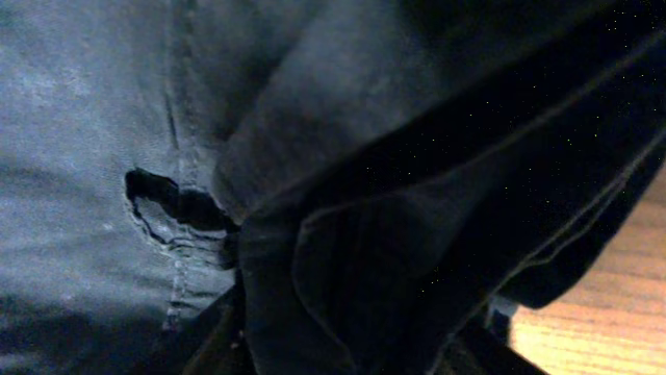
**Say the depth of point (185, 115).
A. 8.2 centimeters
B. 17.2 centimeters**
A

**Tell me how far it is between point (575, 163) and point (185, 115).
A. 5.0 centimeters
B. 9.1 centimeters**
B

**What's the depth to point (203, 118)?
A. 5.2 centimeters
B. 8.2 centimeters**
B

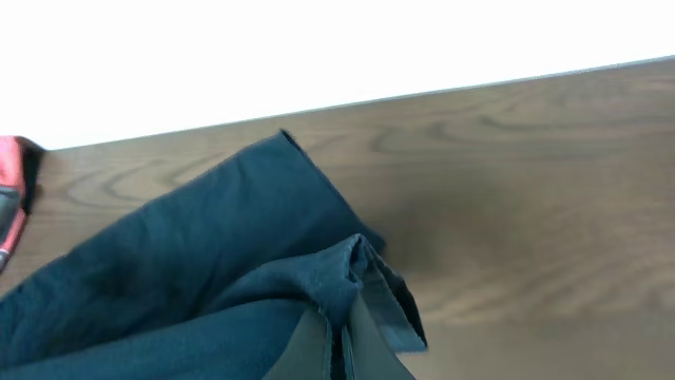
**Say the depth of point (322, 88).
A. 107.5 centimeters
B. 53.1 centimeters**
B

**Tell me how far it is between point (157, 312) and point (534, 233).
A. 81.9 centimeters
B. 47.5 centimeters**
B

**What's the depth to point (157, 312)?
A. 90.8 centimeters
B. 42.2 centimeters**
B

